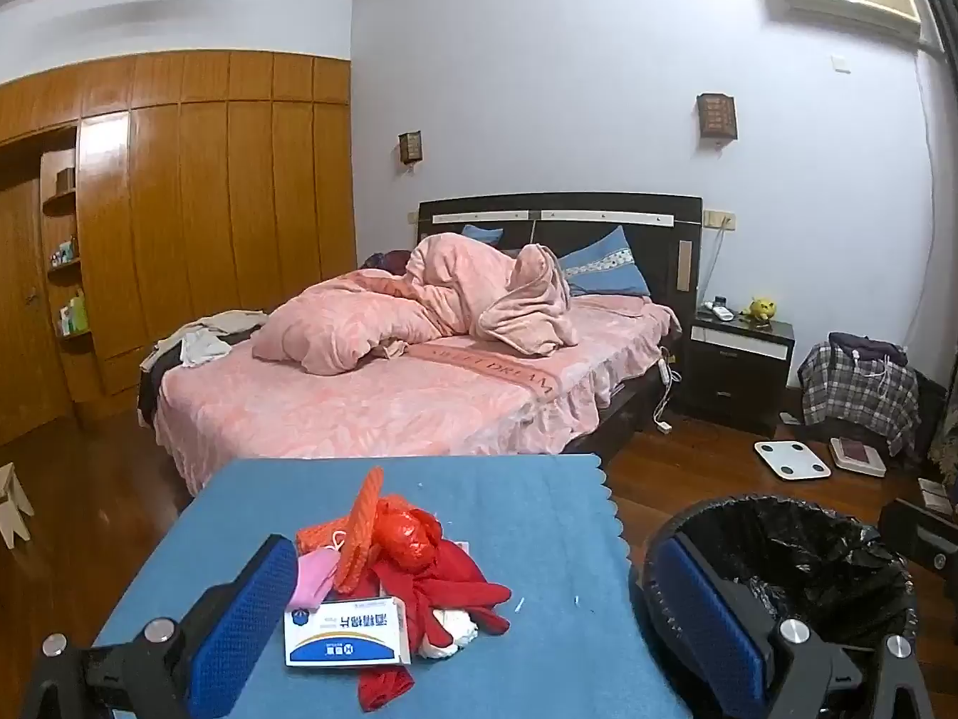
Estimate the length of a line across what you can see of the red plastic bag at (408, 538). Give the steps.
True span ~ 5.7 cm
Endpoints: (373, 530), (437, 545)
Span in pixels = sqrt((437 - 373)**2 + (545 - 530)**2) = 66 px
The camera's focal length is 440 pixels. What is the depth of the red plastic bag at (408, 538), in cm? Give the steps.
Depth = focal length * true span / span in pixels = 440 * 5.7 / 66 = 38.0 cm
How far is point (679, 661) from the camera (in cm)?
31.3
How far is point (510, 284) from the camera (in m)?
1.360
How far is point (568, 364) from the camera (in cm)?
125.1
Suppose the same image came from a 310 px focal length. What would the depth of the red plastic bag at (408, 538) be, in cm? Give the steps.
Depth = focal length * true span / span in pixels = 310 * 5.7 / 66 = 26.8 cm
